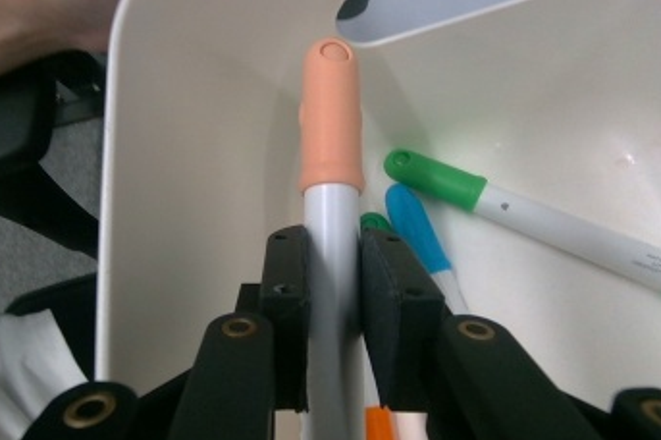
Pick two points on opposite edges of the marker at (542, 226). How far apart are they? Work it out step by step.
True size ~ 1.5 cm
Edges: (537, 240), (550, 208)
Size in pixels = sqrt((550 - 537)**2 + (240 - 208)**2) = 35 px
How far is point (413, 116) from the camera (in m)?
0.18
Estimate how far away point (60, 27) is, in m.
0.25
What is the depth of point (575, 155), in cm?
18.9
